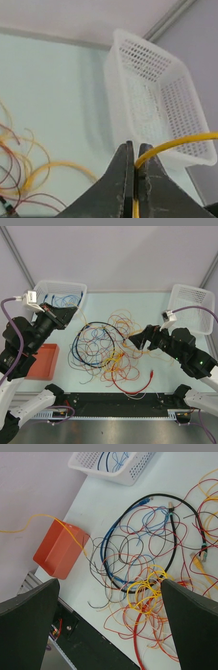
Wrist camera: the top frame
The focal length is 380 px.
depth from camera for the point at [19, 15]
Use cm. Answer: I'd estimate 84.3 cm.
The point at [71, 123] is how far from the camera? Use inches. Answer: The point at [71, 123] sits about 31.3 in away.
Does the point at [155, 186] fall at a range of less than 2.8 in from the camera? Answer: no
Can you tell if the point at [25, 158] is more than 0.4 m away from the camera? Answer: yes
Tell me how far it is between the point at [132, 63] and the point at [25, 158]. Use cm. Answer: Best guess: 44.8 cm.
